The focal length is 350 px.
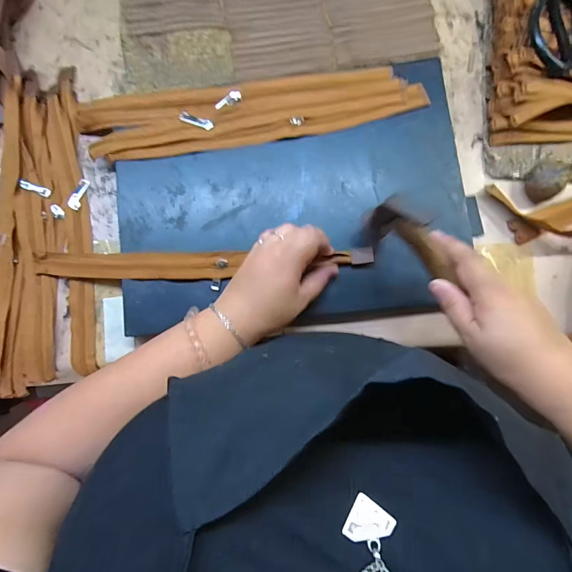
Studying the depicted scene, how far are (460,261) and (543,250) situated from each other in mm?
184

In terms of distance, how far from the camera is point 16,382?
42.4 cm

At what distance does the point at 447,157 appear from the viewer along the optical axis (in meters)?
0.415

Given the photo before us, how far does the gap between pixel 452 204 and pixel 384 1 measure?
0.913ft

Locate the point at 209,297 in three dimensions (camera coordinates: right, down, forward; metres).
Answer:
(-0.086, 0.014, 0.402)

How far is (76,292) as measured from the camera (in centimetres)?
43.4

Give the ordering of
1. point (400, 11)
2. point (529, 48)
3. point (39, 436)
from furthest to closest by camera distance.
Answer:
point (400, 11)
point (529, 48)
point (39, 436)

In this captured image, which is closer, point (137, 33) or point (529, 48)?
point (529, 48)

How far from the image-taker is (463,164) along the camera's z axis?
43.5cm

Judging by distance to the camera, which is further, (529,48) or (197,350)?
(529,48)

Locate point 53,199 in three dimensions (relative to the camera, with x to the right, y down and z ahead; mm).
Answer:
(-291, -108, 443)

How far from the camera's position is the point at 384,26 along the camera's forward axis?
0.440 metres

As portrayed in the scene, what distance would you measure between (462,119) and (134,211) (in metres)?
0.419

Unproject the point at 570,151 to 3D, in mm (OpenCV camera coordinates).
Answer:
(343, -162, 427)

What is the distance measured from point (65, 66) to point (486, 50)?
0.543m

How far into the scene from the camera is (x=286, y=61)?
447mm

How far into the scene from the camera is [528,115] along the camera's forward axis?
396 millimetres

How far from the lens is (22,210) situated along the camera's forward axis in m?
0.436

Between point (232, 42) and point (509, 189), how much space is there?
0.398m

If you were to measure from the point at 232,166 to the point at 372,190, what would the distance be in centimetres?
16.8

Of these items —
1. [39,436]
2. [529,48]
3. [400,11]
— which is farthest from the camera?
[400,11]

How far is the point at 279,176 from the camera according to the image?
0.420 m

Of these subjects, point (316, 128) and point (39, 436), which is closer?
point (39, 436)
